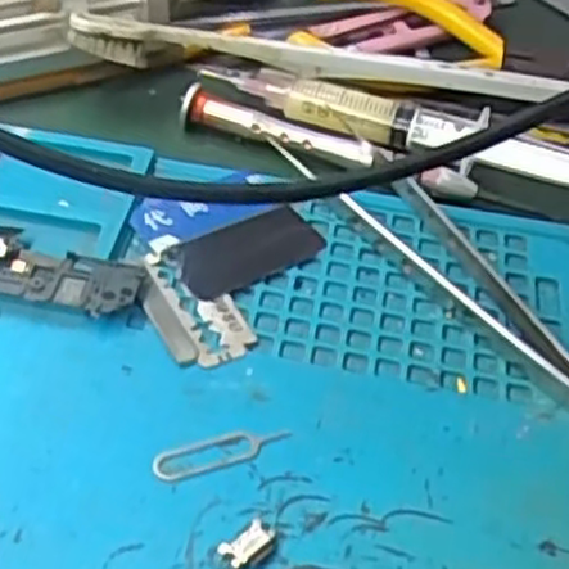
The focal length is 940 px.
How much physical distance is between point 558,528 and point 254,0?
236 millimetres

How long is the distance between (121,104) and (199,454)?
143 millimetres

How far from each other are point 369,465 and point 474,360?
0.147 ft

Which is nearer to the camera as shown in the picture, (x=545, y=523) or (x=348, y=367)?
(x=545, y=523)

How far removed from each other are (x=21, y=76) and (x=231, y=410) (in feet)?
0.474

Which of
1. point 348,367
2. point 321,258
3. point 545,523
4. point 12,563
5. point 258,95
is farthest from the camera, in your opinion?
point 258,95

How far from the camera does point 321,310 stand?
0.824 feet

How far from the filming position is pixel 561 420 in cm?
23.2

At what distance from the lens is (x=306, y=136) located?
29.4 centimetres

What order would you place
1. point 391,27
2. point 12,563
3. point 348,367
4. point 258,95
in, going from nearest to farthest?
point 12,563 < point 348,367 < point 258,95 < point 391,27

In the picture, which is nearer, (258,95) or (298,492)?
(298,492)

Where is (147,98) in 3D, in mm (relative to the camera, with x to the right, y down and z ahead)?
(-46, -63, 315)

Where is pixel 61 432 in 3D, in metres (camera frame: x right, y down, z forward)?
(-0.052, 0.034, 0.215)

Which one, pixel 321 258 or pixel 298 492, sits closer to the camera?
pixel 298 492

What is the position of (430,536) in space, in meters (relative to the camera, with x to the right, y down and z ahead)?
(0.031, 0.054, 0.207)

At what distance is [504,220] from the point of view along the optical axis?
11.02 inches

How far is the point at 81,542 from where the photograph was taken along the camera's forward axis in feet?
0.643

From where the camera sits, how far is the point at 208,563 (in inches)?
7.74

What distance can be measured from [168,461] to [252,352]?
3.8 centimetres

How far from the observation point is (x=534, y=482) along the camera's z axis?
0.718ft

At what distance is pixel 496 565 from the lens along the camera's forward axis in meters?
0.203

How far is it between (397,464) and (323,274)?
62 millimetres

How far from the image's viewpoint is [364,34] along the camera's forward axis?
34.9 cm
